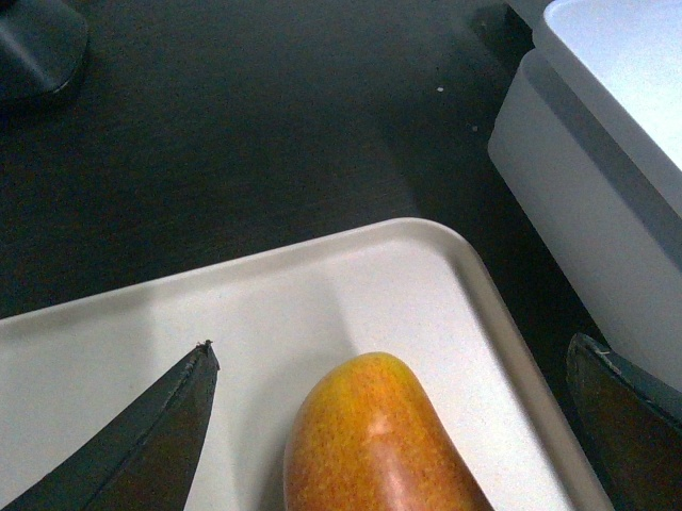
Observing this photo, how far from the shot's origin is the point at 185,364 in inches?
3.52

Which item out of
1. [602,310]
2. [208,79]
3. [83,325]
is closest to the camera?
[602,310]

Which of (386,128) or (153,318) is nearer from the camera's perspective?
(153,318)

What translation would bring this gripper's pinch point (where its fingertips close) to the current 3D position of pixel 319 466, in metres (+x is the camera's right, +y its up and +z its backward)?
(-0.018, -0.034, -0.020)

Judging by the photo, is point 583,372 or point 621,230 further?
point 621,230

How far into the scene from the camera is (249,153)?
25.5cm

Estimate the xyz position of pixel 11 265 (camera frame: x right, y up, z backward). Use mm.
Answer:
(-174, 0, -218)

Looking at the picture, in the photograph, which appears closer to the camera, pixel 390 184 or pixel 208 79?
pixel 390 184

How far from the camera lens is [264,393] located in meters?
0.179

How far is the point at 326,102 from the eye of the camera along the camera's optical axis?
0.277 m

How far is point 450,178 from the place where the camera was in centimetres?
24.1

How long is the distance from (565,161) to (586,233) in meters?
0.030

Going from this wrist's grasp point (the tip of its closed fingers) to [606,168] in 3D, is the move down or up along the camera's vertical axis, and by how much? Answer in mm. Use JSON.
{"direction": "up", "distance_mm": 56}

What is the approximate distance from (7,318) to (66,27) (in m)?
0.217

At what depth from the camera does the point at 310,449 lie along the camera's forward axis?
0.409 feet

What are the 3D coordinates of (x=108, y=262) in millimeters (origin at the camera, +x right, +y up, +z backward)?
(-124, 1, -218)

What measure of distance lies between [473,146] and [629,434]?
203 mm

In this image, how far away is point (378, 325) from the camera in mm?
193

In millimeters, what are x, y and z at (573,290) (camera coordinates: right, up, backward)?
(103, -12, -201)

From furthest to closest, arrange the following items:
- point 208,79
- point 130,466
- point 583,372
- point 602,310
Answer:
point 208,79 → point 602,310 → point 583,372 → point 130,466

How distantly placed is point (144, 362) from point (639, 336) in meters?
0.195

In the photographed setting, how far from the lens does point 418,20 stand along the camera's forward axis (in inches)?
12.69

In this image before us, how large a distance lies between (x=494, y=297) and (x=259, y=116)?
182mm

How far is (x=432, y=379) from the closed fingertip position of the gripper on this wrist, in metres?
0.087

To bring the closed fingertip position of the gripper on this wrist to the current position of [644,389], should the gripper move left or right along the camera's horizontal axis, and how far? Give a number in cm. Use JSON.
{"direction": "right", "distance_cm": 4.5}

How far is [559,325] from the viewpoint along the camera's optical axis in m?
0.192

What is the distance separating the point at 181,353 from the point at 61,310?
60mm
